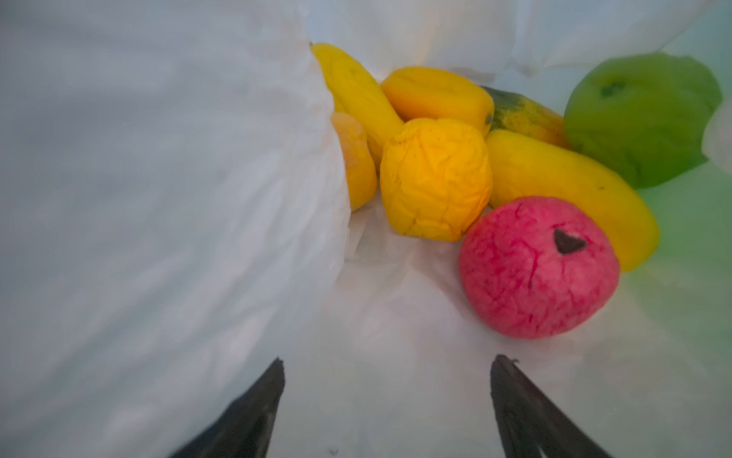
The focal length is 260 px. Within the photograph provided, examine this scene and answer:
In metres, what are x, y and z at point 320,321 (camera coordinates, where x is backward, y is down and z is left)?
(-0.155, 0.056, 0.040)

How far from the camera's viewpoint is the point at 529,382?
0.077 metres

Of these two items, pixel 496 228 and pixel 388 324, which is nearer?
pixel 496 228

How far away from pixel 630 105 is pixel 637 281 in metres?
0.104

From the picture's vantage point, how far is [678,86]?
13.5cm

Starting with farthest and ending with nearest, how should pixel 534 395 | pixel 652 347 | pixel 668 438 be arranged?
pixel 652 347, pixel 668 438, pixel 534 395

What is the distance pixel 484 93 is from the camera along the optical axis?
18.6 centimetres

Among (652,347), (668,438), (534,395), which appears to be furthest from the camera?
(652,347)

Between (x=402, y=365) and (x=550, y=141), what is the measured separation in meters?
0.171

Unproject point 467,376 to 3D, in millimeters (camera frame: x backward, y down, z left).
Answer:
(-136, 77, -43)

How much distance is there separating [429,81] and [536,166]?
103 millimetres

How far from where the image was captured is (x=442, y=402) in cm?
13.0

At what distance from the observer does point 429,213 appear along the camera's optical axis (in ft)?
0.472

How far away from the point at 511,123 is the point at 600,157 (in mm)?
60

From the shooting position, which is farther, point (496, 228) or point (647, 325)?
point (647, 325)

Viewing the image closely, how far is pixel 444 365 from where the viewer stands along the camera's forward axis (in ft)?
0.458

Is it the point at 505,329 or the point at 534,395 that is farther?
the point at 505,329

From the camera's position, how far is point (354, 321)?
0.154 metres

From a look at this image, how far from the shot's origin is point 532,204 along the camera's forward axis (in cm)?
12.8

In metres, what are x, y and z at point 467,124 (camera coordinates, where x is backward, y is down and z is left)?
(-0.140, -0.050, -0.044)

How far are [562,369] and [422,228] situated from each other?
10.3cm

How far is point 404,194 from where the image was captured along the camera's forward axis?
14.4 centimetres

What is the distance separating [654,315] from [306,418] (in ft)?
0.683
